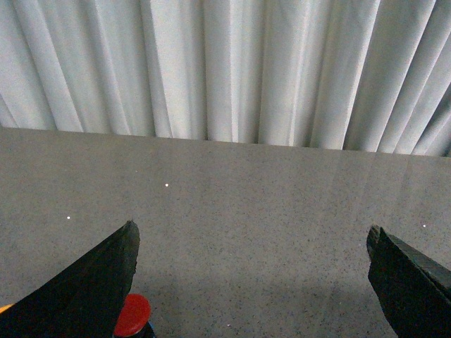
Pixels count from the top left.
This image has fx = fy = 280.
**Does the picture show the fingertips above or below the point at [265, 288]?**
above

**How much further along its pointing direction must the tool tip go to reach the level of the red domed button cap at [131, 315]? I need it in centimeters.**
6.3 centimeters

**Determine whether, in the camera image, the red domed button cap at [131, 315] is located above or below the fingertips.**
below

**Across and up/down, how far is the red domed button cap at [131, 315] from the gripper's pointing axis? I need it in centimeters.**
left: 8.6 centimeters, down: 14.7 centimeters

